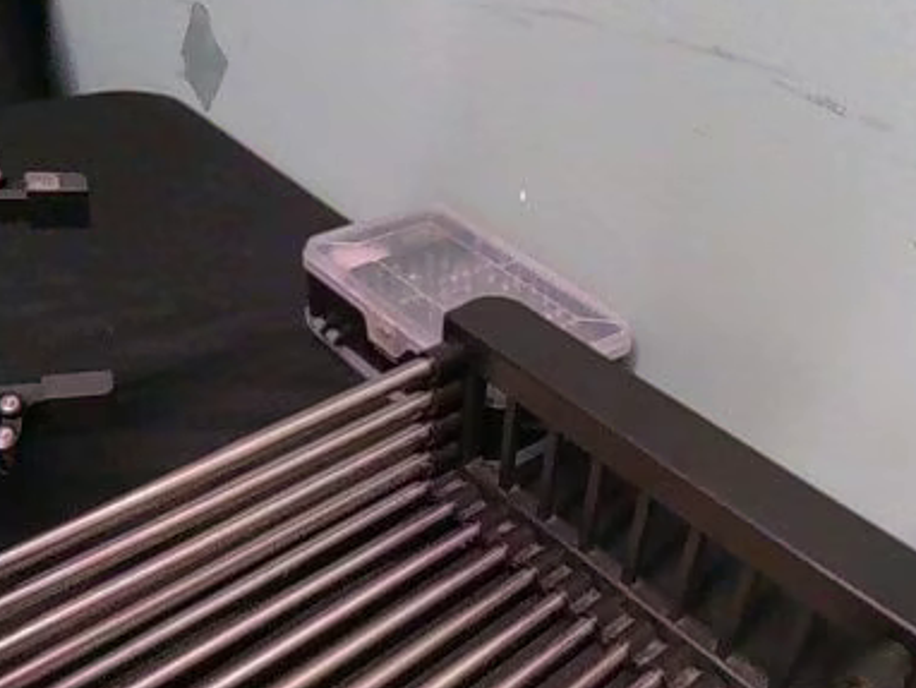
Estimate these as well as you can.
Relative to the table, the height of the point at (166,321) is 0.0 centimetres.
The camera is 28.3 centimetres above the table.
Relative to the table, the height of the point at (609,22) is 17.3 centimetres.
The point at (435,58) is 12.3 centimetres above the table.
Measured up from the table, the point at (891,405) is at 7.7 centimetres.
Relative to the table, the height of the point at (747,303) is 8.6 centimetres.
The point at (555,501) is 2.7 centimetres above the table.
